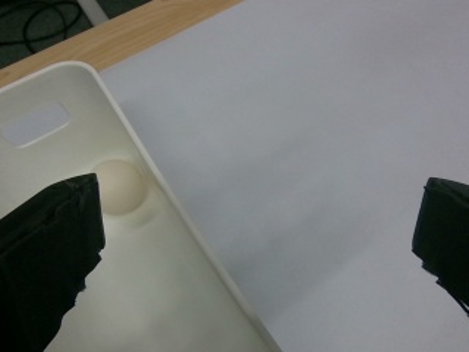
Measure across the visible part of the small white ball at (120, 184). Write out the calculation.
Real span ≈ 4.0 cm
Edges: (115, 160), (127, 211)
Span in pixels = sqrt((127 - 115)^2 + (211 - 160)^2) = 52 px
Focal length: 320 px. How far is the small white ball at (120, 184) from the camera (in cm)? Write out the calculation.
Distance from the camera = focal length * real span / span in pixels = 320 * 4.0 / 52 = 24.6 cm
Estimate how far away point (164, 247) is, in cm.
22.8
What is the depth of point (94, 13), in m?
1.378
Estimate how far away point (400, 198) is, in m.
0.237
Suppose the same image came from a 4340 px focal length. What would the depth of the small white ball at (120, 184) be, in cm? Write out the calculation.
Distance from the camera = focal length * real span / span in pixels = 4340 * 4.0 / 52 = 333.8 cm
